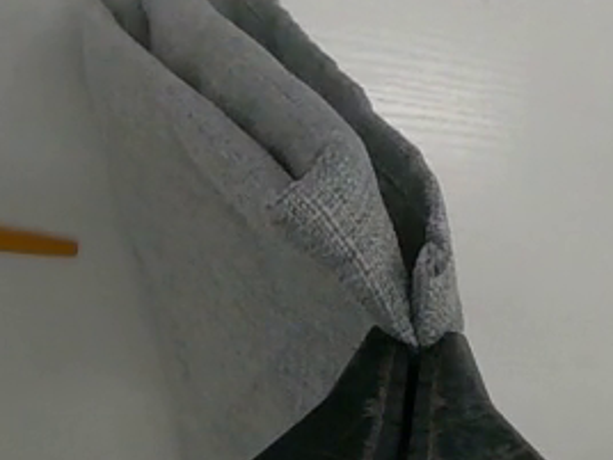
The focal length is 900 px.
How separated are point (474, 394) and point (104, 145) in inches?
10.35

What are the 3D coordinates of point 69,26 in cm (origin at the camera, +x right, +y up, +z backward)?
(-8.3, 7.3, -33.8)

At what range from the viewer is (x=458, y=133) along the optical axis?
41.5 centimetres

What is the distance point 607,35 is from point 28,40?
10.75 inches

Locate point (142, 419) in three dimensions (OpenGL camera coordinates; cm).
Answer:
(-6.4, -7.7, -37.5)

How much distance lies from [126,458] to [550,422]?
221mm

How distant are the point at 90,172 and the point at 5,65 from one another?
0.154 feet

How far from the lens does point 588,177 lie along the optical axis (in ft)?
1.48

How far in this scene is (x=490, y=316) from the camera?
43.9 centimetres

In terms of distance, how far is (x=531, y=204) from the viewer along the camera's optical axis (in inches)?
17.28

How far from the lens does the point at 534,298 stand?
449 millimetres

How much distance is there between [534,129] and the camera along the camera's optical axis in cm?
43.2

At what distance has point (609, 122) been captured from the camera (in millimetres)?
452

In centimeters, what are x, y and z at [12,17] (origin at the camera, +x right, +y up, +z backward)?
(-10.0, 7.4, -33.0)

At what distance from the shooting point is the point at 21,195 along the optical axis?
34.2cm

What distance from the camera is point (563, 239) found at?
0.45 m

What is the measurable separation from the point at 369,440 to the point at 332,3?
0.31 meters
